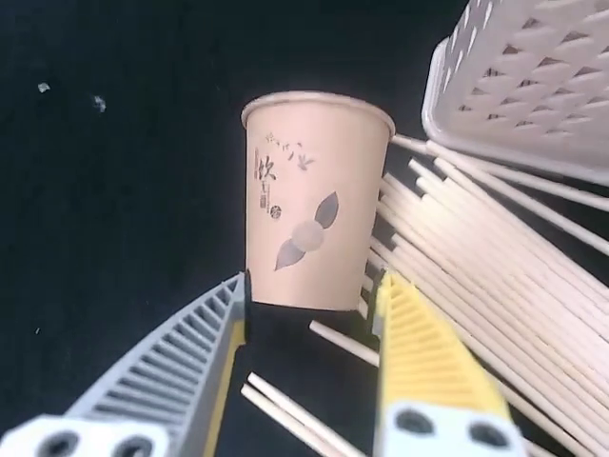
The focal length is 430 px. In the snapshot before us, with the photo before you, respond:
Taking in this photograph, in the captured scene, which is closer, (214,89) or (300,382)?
(300,382)

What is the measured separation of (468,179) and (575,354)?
105 millimetres

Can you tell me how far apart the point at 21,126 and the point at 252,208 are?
15.4 centimetres

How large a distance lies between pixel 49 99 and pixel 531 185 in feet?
0.91

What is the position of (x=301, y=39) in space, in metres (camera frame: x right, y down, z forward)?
(0.005, -0.113, 0.270)

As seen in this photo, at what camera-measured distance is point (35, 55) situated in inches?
10.19

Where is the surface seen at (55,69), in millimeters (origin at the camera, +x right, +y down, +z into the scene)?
(-141, -90, 257)

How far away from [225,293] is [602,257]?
220 mm

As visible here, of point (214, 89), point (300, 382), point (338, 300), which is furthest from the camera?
point (214, 89)

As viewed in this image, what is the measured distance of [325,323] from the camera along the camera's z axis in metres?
0.23

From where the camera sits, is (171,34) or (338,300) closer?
(338,300)

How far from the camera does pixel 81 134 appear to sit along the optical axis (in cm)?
24.8

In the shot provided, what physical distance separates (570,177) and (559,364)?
103 millimetres

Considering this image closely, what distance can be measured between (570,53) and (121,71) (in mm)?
230

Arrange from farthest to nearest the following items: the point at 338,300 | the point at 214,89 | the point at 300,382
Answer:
the point at 214,89 → the point at 300,382 → the point at 338,300

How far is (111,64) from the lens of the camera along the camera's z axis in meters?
0.26

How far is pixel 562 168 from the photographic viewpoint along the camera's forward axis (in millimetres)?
241

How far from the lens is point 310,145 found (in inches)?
7.06

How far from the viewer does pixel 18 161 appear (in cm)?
24.1

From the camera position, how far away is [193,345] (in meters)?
0.10

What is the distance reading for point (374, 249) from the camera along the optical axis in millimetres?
236

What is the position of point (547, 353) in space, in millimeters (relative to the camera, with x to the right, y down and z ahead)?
(130, 68, 223)

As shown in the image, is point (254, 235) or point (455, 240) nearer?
point (254, 235)
